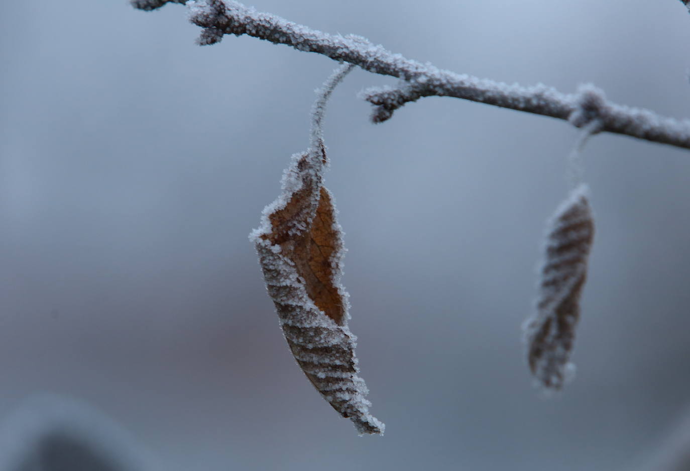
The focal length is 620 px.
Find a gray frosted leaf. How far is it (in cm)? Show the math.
Pixel: (560, 291)
Edges: (544, 386), (581, 184)
Span in pixels = sqrt((581 - 544)**2 + (386 - 184)**2) = 205 px
Physical span ~ 4.3 cm
Depth = focal length * physical span / span in pixels = 620 * 4.3 / 205 = 13.0 cm
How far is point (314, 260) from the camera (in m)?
0.158
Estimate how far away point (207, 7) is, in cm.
15.4
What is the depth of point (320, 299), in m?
0.159
